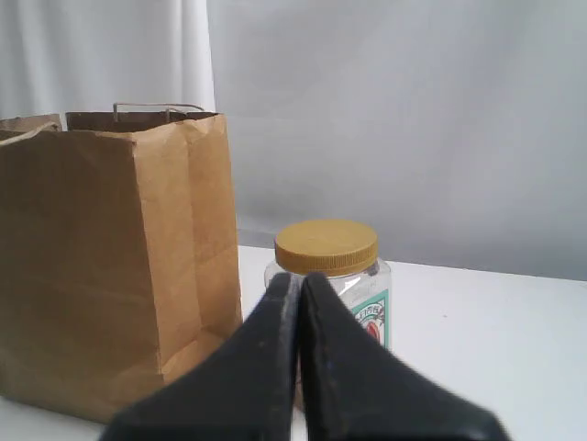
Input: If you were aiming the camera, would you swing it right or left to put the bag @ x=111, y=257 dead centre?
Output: left
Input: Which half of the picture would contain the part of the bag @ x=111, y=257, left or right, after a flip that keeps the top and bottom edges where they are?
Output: right
